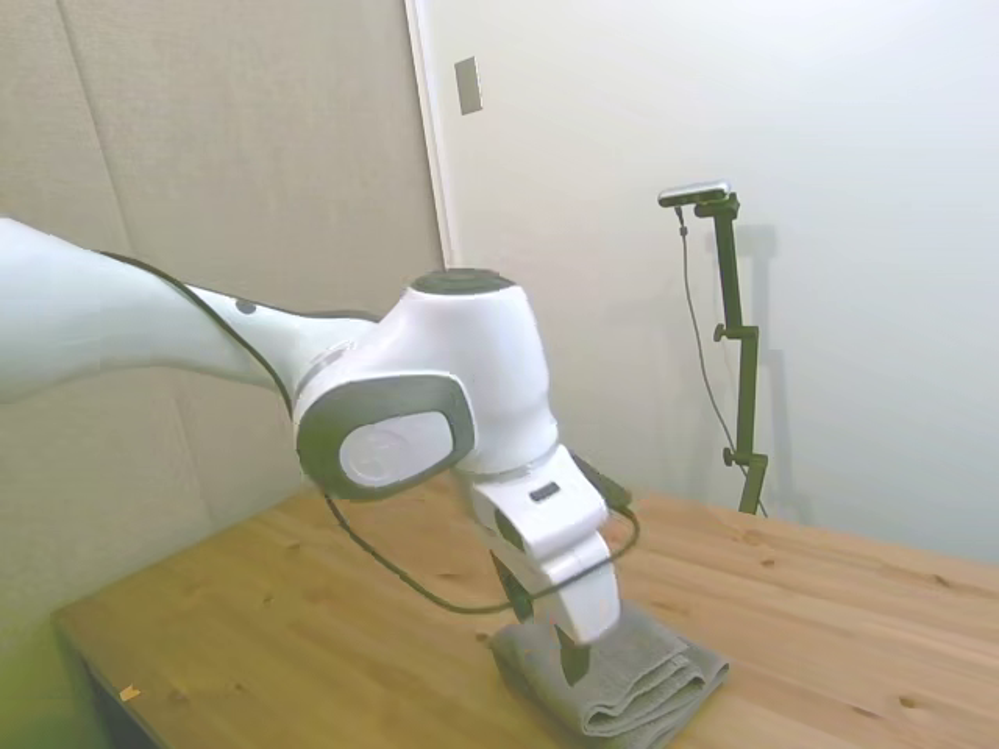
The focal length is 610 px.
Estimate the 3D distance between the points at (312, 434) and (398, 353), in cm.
7.3
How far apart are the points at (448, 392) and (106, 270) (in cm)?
21.3
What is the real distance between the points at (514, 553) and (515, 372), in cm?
16.7
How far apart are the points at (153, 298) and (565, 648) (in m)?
0.402
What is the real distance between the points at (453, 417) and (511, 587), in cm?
25.9
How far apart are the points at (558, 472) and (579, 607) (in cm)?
9.4
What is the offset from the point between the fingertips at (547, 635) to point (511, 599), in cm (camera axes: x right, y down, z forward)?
-3.3, -2.6, 2.0
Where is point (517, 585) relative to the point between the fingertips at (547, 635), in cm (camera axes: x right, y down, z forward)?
-2.7, -3.9, 1.9
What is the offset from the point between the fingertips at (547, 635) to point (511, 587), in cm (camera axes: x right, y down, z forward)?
-3.3, -3.9, 1.6
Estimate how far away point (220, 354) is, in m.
0.445
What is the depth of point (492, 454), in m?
0.432
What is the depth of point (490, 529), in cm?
52.7
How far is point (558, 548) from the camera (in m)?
0.419
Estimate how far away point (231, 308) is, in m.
0.443
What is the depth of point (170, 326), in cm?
41.8
